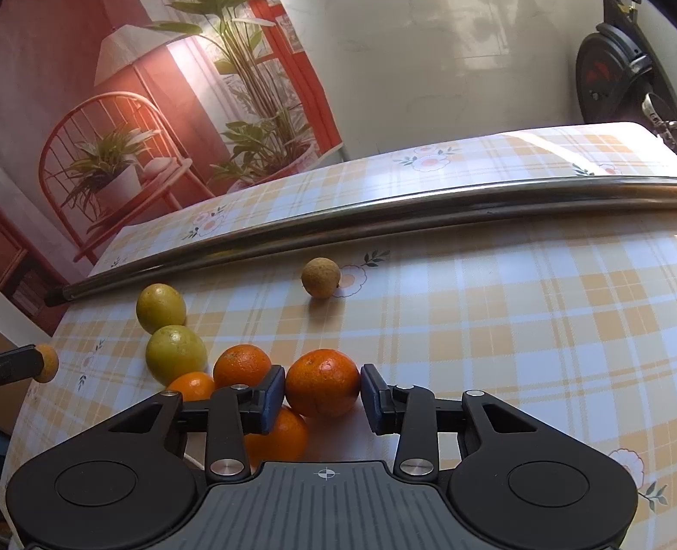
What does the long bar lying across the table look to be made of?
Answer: shiny metal
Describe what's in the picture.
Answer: A black two-jaw gripper is at an orange citrus fruit on a checked tablecloth, with other fruit, a long metal bar and a backdrop of a chair and plants behind.
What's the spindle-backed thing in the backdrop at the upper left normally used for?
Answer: sitting on
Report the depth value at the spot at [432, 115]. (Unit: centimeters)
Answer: 115 centimetres or so.
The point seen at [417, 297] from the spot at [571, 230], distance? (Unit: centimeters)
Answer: ~13 centimetres
